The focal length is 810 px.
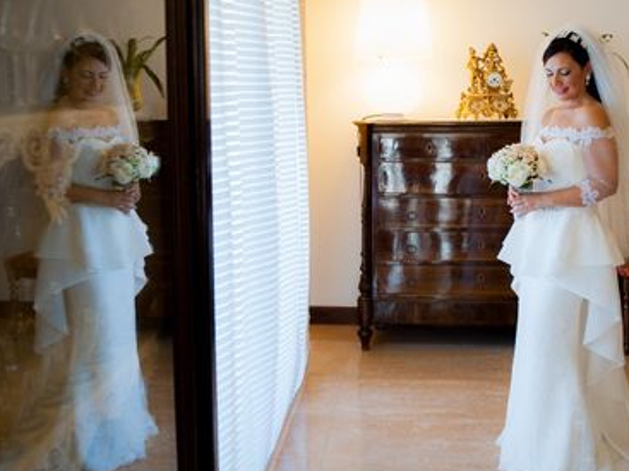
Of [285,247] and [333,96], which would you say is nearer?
[285,247]

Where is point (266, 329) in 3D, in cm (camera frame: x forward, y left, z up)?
(312, 18, -36)

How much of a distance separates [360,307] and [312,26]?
1850mm

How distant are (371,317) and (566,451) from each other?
6.29 ft

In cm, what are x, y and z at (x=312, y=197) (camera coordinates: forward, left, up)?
(543, 1, 25)

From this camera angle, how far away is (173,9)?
1.32m

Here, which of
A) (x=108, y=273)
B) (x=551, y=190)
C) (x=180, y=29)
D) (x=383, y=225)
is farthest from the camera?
(x=383, y=225)

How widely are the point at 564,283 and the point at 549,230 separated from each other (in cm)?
22

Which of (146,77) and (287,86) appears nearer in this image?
(146,77)

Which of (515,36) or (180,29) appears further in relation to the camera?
(515,36)

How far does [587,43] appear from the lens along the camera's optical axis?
126 inches

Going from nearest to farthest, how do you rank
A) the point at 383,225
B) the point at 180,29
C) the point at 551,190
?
the point at 180,29, the point at 551,190, the point at 383,225

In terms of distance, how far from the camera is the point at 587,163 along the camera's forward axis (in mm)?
3154

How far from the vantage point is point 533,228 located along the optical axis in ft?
10.7

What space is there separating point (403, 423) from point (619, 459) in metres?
1.02

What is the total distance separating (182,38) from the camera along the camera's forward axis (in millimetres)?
1342

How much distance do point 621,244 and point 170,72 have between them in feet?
8.83

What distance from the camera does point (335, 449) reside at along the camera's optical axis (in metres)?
3.64

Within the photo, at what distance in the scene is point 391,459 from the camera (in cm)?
354

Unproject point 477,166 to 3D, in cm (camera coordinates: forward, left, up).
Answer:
(474, -96, 40)

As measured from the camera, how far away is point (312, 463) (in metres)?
3.51

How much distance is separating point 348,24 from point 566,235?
2.58 m

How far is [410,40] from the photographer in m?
4.87
